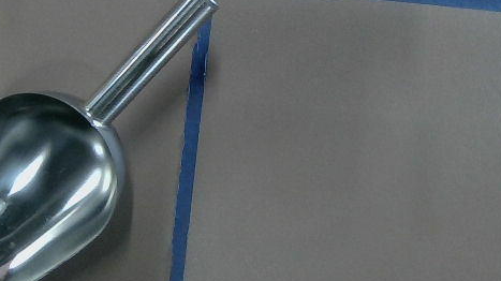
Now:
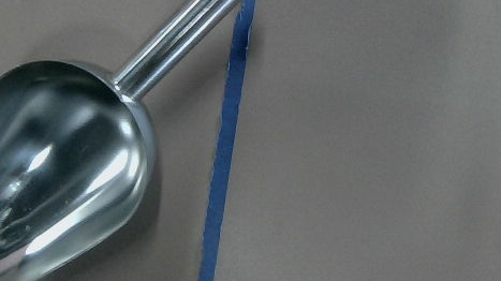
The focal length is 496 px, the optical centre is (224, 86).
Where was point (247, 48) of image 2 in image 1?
[204, 74]
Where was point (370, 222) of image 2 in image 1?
[320, 224]
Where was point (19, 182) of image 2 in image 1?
[3, 203]
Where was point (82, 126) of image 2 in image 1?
[58, 149]
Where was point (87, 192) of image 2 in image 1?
[65, 209]
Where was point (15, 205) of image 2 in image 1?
[0, 224]
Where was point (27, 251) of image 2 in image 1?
[11, 265]
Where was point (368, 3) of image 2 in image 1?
[308, 31]
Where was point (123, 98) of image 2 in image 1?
[94, 123]
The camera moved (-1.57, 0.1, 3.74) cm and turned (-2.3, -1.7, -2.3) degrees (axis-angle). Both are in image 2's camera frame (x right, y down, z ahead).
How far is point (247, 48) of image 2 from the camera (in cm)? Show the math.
Same point in image 1: (204, 74)
Lens distortion: small
Corrected for the turn = (204, 74) rotated by (2.3, 1.7, 2.3) degrees = (220, 54)
Disparity in x = 220 - 247 = -27 px
Pixels from centre = 220 - 224 = -4 px
Depth = (focal length × move right - pixels from centre × move ahead) / disparity = (496 × (-1.57) - (-4) × 3.74) / (-27) = (-778.72 - (-14.96)) / (-27) = -763.76 / (-27) = 28.3 cm
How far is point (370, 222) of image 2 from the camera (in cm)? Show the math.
Same point in image 1: (320, 224)
Lens distortion: small
Corrected for the turn = (320, 224) rotated by (2.3, 1.7, 2.3) degrees = (329, 208)
Disparity in x = 329 - 370 = -41 px
Pixels from centre = 329 - 224 = 105 px
Depth = (focal length × move right - pixels from centre × move ahead) / disparity = (496 × (-1.57) - 105 × 3.74) / (-41) = (-778.72 - 392.7) / (-41) = -1171.42 / (-41) = 28.6 cm
